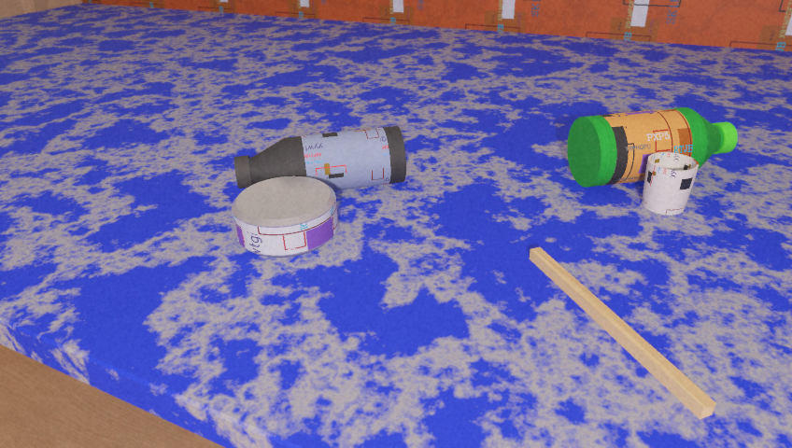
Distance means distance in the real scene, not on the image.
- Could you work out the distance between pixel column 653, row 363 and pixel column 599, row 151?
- 22.8 cm
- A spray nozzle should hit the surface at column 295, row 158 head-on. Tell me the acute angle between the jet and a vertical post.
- 51°
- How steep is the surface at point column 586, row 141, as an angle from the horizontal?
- 90°
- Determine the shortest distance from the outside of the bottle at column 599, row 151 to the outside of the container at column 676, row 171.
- 0.5 cm
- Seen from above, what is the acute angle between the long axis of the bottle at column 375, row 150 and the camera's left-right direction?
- 12°
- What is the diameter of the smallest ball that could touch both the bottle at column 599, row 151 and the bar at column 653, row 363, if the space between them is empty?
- 11.8 cm
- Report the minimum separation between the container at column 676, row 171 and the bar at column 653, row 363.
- 13.0 cm
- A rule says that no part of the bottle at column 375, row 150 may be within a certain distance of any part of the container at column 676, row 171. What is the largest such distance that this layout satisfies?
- 21.2 cm
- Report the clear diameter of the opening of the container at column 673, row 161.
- 3.6 cm
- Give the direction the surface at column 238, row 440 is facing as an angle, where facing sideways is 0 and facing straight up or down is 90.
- 0°
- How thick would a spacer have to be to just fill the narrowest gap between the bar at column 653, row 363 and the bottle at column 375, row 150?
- 15.3 cm
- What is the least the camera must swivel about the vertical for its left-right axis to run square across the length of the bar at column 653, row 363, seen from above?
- 20°
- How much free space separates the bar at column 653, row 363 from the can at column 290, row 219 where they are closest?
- 15.8 cm
